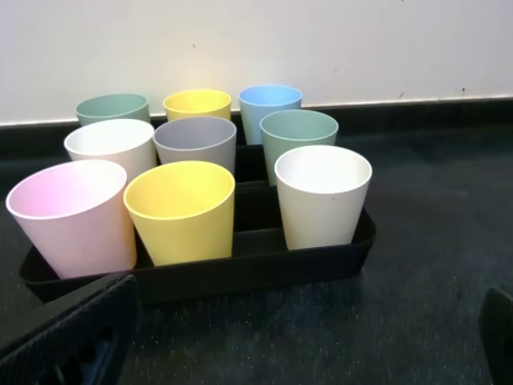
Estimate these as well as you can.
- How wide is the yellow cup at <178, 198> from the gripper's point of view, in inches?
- 2.6 inches.
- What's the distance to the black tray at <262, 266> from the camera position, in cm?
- 27.3 centimetres.
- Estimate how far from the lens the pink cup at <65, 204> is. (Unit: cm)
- 27.5 centimetres.
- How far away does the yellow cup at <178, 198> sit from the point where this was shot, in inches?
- 11.6 inches.
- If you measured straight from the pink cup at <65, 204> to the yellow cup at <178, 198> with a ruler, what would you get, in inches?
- 3.3 inches.
